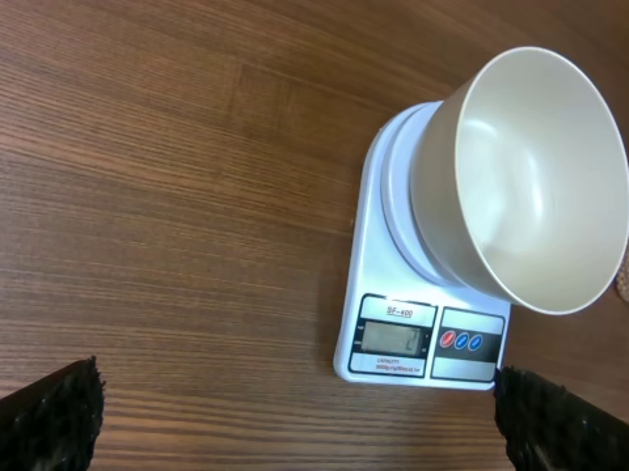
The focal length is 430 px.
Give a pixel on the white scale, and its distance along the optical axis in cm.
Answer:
(419, 339), 31.2 cm

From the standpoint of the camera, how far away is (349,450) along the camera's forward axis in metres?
0.30

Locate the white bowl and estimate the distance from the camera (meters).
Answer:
[544, 172], 0.332 meters

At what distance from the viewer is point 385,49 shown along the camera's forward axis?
0.35 m

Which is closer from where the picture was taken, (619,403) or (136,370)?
(136,370)

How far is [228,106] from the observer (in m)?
0.28

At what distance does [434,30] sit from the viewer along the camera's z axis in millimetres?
371

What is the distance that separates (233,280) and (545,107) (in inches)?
9.90

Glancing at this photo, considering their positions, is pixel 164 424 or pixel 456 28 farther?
pixel 456 28

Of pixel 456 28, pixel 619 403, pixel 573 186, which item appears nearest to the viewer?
pixel 573 186

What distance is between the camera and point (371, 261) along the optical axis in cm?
29.5

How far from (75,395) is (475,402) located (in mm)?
343

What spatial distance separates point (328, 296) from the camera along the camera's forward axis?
0.30 m

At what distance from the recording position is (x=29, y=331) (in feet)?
0.73

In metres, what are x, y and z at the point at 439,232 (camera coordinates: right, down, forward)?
(0.075, -0.002, 0.256)

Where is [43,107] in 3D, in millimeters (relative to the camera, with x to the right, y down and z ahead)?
(-152, -72, 235)

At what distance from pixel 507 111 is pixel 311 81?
146 mm

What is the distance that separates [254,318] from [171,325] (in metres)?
0.05

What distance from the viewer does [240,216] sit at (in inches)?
11.01
